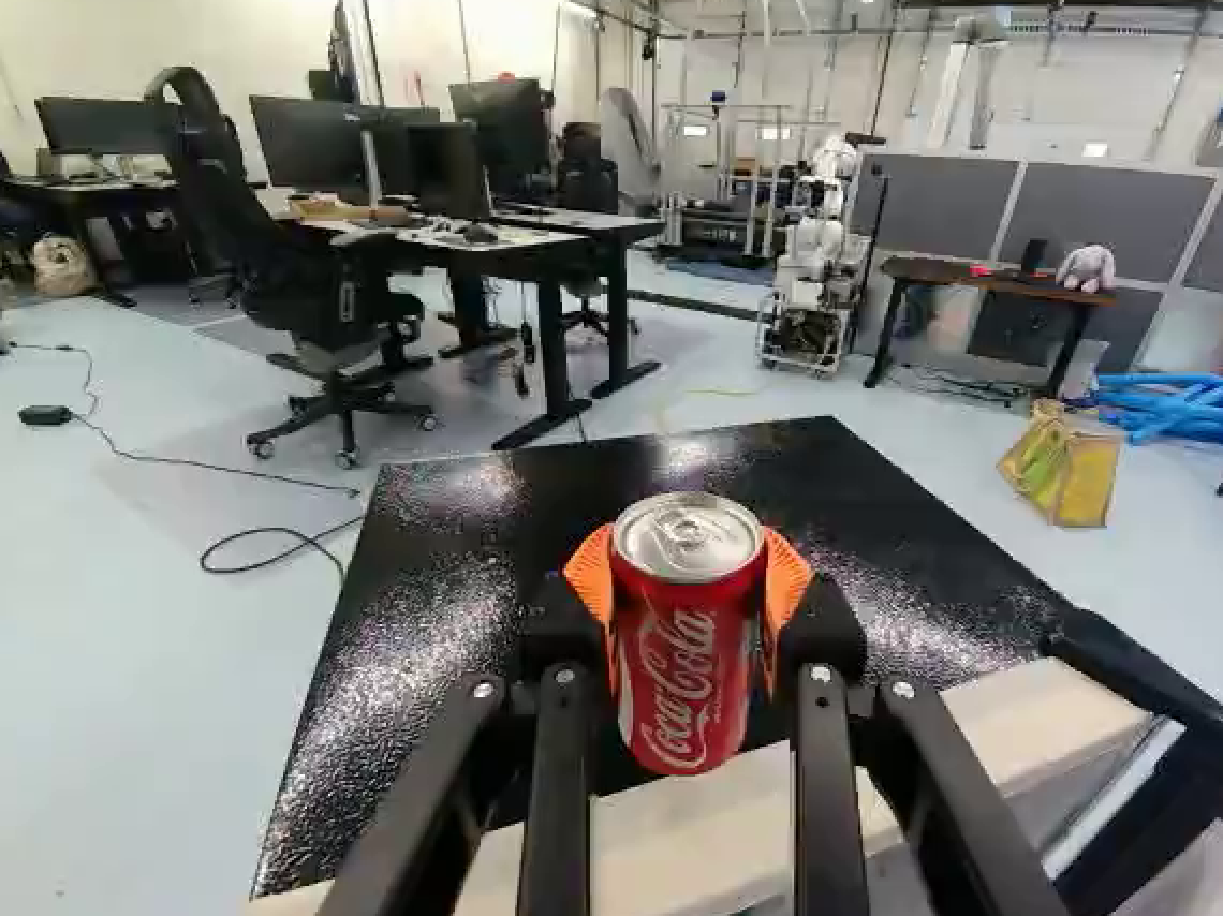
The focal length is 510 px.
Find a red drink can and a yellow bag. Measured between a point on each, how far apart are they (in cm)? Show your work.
Red drink can: at (685, 545), depth ≈ 17.5 cm
Yellow bag: at (1063, 464), depth ≈ 186.3 cm
Offset across the image ≈ 136.9 cm
Depth offset = 186.3 − 17.5 = 168.8 cm
Distance = √(offset across the image² + depth offset²) = √(136.9² + 168.8²) = 217.3 cm
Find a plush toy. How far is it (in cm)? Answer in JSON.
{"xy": [1086, 271], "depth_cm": 237.8}
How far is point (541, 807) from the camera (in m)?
0.098
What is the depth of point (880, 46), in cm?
574.5
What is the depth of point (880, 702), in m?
0.124
